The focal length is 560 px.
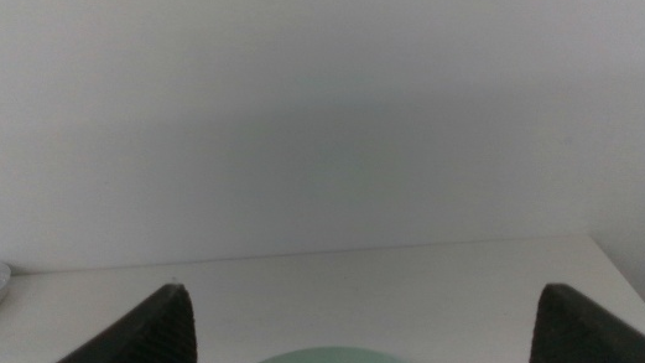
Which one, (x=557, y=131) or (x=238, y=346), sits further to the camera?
(x=557, y=131)

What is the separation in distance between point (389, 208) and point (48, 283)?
42.1 cm

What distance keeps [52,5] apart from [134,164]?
0.618ft

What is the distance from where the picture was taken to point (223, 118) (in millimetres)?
626

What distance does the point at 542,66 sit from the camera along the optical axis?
581mm

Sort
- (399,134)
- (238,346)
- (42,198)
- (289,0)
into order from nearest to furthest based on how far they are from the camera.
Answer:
(238,346) → (289,0) → (399,134) → (42,198)

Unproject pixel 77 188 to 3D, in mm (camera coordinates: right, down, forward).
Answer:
(-291, 9, 670)

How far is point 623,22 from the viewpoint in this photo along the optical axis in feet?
1.839

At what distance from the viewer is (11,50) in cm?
62.0

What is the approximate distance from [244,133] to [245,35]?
4.21 inches

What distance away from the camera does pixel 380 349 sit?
0.473m

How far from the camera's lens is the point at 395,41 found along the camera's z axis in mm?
584

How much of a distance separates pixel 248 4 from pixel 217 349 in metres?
0.345

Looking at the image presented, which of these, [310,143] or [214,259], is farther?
[214,259]

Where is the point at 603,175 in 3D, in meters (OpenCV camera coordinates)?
(0.308, -0.007, 0.614)

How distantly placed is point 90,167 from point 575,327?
644 millimetres

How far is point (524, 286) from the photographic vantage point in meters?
0.547

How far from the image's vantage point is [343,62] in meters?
0.595

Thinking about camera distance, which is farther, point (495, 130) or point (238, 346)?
point (495, 130)

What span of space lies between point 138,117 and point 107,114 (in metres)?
0.035

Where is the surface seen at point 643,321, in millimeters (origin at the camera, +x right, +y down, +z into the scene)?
(268, 117, 469)

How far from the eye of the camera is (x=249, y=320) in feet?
1.791

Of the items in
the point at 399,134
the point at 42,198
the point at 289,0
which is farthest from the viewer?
the point at 42,198
